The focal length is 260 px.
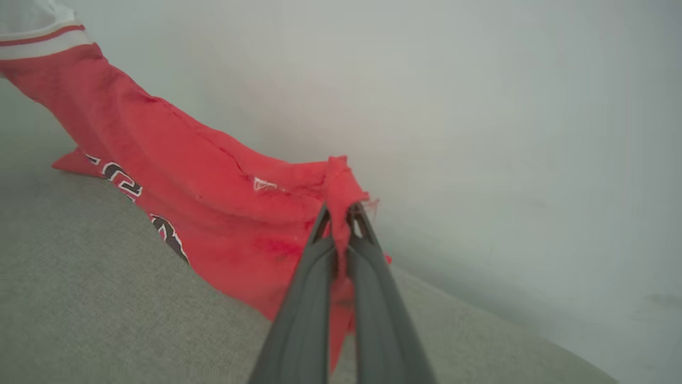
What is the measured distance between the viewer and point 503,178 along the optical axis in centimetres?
29.3

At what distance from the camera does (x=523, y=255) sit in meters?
0.34

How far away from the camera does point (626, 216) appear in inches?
10.18

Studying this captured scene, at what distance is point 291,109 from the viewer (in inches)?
14.01

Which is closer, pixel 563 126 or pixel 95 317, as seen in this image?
pixel 95 317

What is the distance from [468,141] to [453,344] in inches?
8.17

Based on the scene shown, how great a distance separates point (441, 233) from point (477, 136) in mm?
156

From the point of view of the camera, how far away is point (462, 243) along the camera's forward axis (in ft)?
1.22

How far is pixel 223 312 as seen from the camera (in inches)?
8.49

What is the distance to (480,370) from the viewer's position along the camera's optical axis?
0.742 ft

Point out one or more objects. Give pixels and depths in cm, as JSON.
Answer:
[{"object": "grey woven cushion", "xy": [106, 298], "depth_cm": 20.4}]

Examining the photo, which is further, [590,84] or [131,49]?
[131,49]

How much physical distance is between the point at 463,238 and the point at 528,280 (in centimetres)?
11.0

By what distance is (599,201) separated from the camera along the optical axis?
0.861ft

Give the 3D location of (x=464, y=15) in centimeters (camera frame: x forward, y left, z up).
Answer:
(22.2, -10.9, 15.2)

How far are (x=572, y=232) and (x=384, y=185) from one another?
0.747 ft

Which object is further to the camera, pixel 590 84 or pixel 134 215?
pixel 134 215

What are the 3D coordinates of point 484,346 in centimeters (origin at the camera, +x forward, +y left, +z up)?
(24.6, -14.1, -15.4)
